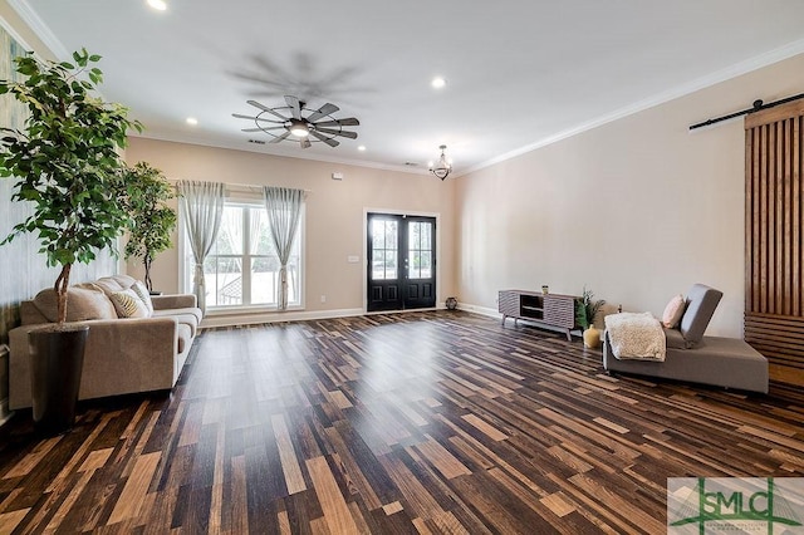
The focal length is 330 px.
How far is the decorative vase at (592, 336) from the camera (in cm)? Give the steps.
Edges: (591, 324), (591, 349)
Real size ≈ 33.6 cm
Size in pixels = 349 - 324 = 25 px
Depth = focal length × real size / size in pixels = 330 × 33.6 / 25 = 443.5 cm
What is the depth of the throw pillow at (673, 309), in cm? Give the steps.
Edges: (681, 294), (665, 328)
Real size ≈ 39.7 cm
Size in pixels = √((681 - 665)² + (328 - 294)²) = 38 px
Depth = focal length × real size / size in pixels = 330 × 39.7 / 38 = 344.8 cm
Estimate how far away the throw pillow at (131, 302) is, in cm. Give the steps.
Edges: (108, 295), (148, 315)
Real size ≈ 44.7 cm
Size in pixels = √((148 - 108)² + (315 - 295)²) = 45 px
Depth = focal length × real size / size in pixels = 330 × 44.7 / 45 = 327.8 cm
